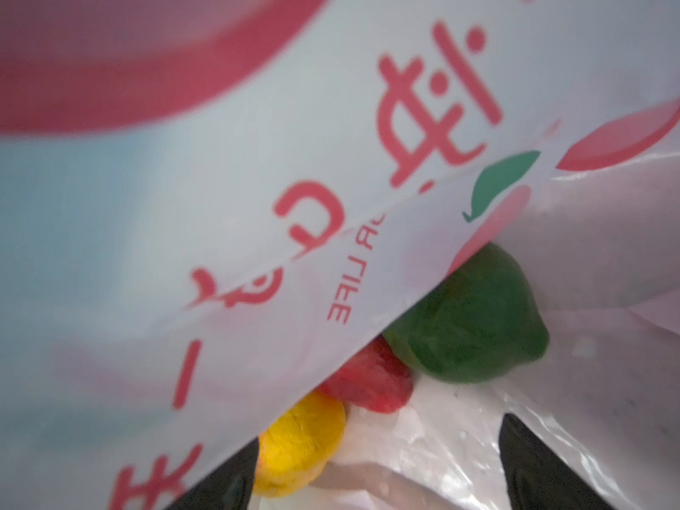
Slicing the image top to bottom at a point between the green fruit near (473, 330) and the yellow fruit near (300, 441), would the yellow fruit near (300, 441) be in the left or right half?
left
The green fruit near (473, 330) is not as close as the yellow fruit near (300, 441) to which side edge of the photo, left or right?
left
